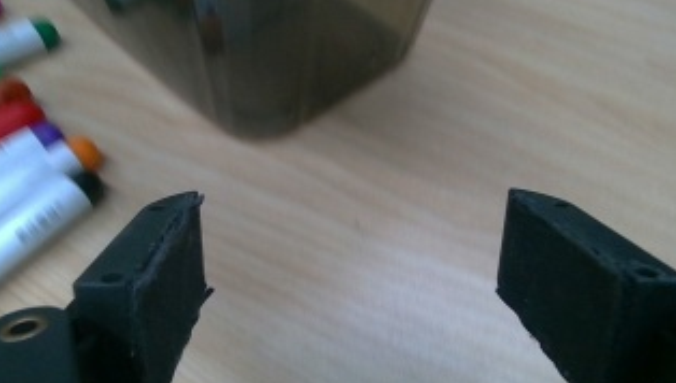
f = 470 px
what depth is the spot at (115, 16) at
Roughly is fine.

approximately 21 cm

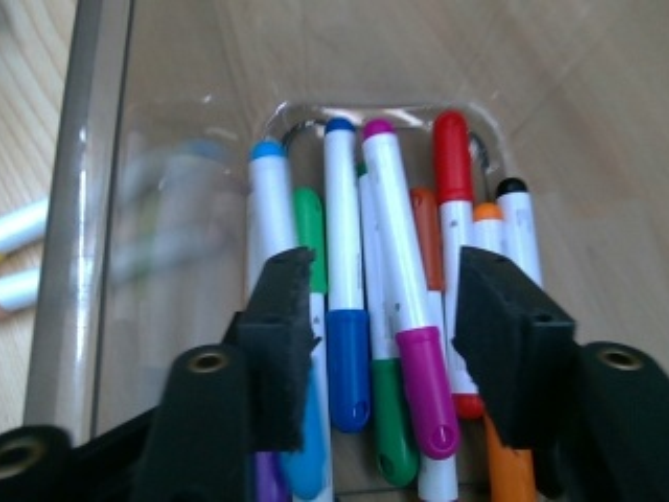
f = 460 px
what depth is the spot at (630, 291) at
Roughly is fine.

approximately 21 cm

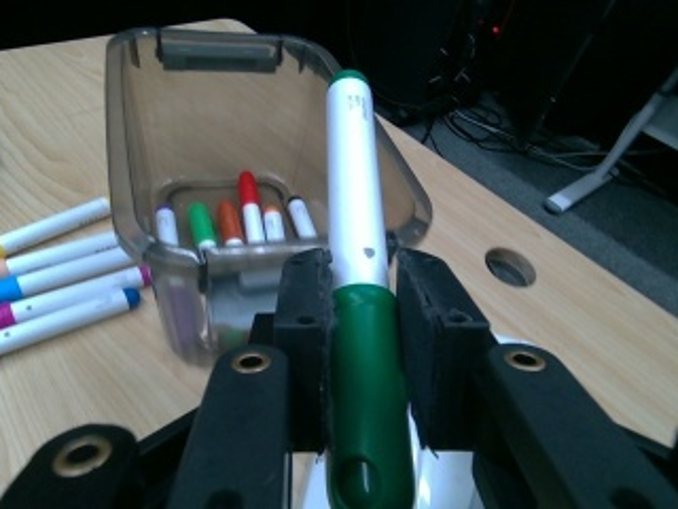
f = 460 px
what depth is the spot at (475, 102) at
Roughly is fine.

approximately 209 cm

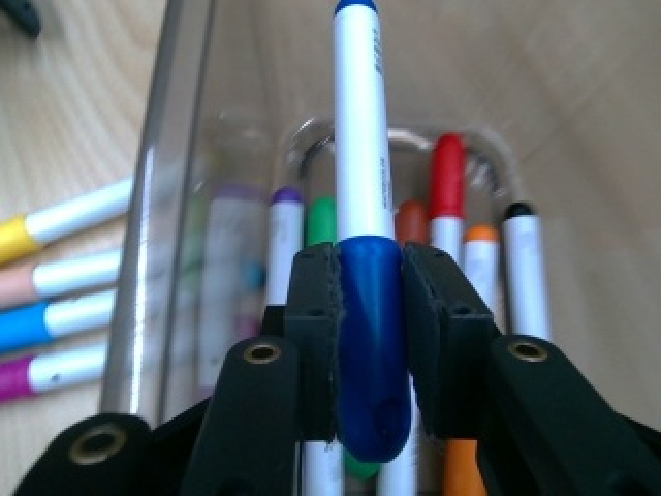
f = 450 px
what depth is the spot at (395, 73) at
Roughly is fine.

approximately 25 cm

